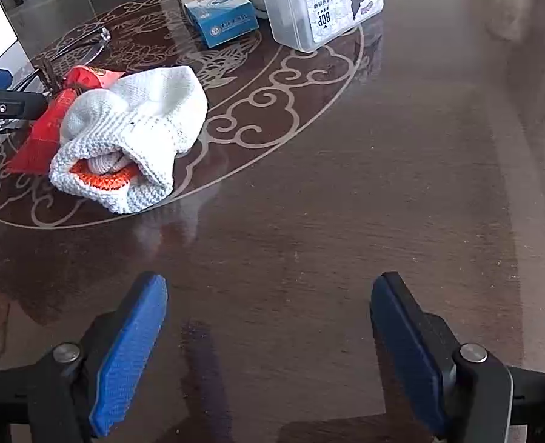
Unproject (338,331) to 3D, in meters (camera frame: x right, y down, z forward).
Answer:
(0.023, 0.038, 0.124)

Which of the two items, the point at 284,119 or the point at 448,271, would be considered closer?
the point at 448,271

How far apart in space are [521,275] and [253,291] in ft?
0.341

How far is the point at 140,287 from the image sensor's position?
4.17 inches

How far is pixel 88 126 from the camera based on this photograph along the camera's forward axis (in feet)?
0.499

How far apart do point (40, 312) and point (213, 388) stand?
0.092 metres

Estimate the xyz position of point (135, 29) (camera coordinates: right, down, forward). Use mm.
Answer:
(-133, -182, 307)

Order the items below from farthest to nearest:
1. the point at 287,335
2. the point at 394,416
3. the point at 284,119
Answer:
the point at 284,119, the point at 287,335, the point at 394,416

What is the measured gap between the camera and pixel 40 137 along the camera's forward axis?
0.179 metres

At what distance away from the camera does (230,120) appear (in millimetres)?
198

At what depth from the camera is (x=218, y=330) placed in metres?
0.132

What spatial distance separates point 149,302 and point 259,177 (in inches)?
3.36

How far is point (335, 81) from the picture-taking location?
20.3 cm

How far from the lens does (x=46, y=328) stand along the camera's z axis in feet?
0.462

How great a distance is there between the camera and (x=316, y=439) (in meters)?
0.104

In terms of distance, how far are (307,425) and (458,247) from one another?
0.085 m

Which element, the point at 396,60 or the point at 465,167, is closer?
the point at 465,167
